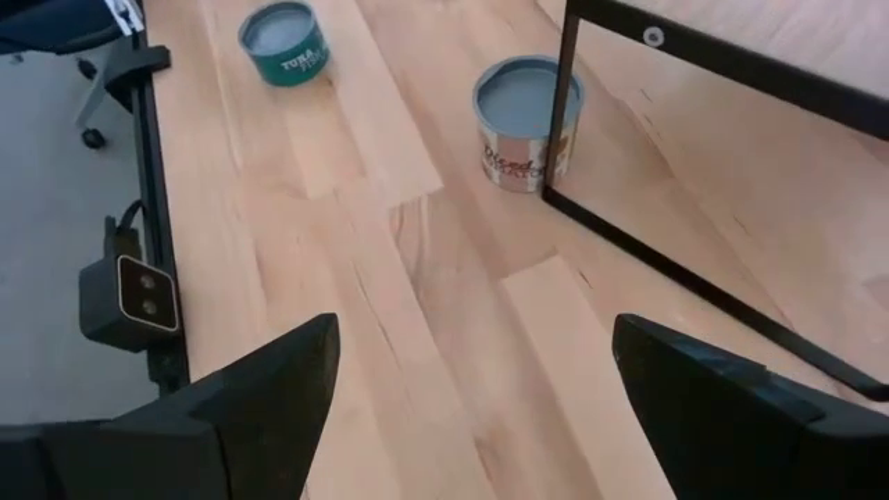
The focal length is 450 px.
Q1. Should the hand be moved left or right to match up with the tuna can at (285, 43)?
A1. The answer is left.

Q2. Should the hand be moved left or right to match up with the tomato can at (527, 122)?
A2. The answer is right.

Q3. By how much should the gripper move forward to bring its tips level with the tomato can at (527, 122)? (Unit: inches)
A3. Estimated 6.8 inches.

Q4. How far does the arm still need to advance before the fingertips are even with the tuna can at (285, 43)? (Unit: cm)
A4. Close to 29.2 centimetres.

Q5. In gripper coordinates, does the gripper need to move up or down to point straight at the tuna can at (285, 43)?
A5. You'd move up.

